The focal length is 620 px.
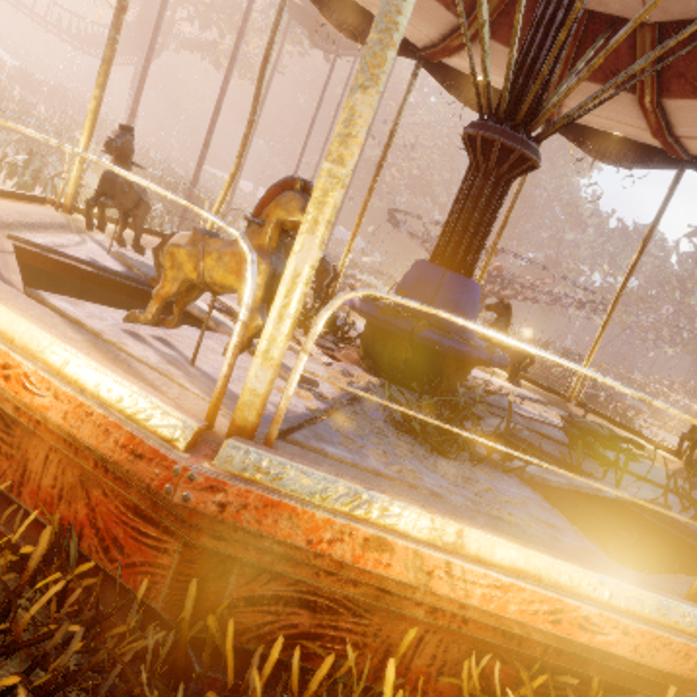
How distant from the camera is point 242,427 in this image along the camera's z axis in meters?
2.15

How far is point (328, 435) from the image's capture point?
2890mm

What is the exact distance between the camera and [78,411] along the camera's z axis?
6.81 ft

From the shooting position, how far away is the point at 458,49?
7698 mm

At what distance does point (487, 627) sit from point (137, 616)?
4.38ft

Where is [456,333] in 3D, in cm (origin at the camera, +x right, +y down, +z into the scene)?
(94, -9, 534)

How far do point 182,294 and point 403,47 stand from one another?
22.3 feet

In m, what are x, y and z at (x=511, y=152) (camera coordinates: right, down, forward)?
(1.35, -1.55, 5.23)

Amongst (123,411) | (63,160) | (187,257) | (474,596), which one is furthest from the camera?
(63,160)

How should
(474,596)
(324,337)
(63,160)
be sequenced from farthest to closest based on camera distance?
(63,160), (324,337), (474,596)

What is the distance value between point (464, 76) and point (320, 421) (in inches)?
292

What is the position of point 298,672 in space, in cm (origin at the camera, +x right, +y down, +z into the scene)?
(-21, 138, 251)

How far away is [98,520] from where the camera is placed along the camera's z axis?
8.70ft

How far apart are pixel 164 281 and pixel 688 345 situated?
3215 inches

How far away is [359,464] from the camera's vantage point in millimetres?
2627

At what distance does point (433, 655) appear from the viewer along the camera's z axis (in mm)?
2416

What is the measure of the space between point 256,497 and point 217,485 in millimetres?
119

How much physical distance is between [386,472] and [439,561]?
0.81 metres

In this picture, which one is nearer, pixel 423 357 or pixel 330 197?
pixel 330 197

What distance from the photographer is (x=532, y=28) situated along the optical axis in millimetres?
5283

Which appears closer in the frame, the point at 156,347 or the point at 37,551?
the point at 37,551

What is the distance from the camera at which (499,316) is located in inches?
325

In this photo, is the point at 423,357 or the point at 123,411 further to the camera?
the point at 423,357
